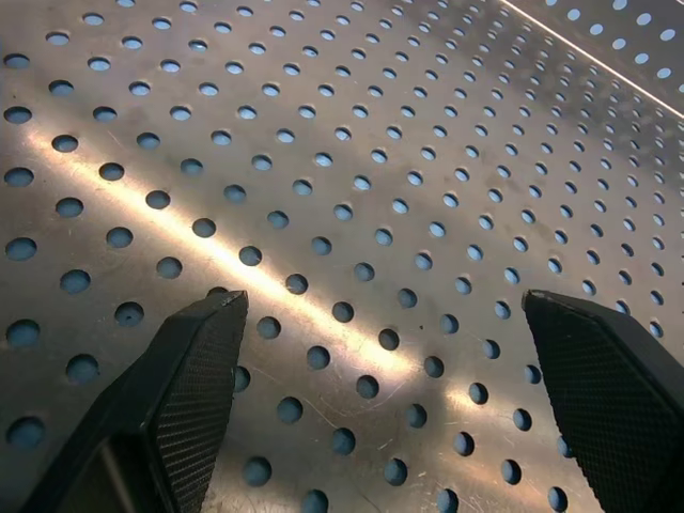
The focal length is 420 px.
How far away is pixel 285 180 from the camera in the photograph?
0.143 m

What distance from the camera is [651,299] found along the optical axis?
17.8 centimetres

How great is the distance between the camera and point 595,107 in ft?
0.788

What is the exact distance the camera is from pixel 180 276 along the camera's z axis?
11.6cm

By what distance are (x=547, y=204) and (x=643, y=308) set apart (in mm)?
57

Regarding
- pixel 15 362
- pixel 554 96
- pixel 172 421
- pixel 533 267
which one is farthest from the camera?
pixel 554 96

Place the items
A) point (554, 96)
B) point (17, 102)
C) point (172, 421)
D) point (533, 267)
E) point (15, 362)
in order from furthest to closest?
point (554, 96) → point (533, 267) → point (17, 102) → point (15, 362) → point (172, 421)

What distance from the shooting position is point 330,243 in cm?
13.7

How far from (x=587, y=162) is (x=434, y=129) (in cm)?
8.8

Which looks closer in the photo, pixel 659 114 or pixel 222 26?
pixel 222 26

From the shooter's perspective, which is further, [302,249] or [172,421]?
[302,249]

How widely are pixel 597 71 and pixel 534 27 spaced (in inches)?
1.89

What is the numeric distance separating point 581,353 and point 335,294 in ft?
0.225

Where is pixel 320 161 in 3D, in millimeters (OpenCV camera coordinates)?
(-6, -34, 155)

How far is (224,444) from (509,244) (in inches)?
4.87

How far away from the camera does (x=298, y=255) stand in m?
0.131

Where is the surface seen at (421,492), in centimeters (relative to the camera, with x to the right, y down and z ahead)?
(2.2, 6.2, 11.0)

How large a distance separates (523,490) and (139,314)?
116 mm

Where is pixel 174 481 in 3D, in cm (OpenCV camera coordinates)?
(-2.4, 3.3, 6.1)

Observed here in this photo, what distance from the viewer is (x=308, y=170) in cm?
14.8

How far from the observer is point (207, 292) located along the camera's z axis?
11.7 cm

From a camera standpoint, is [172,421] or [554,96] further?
[554,96]

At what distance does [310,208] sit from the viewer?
0.140 meters
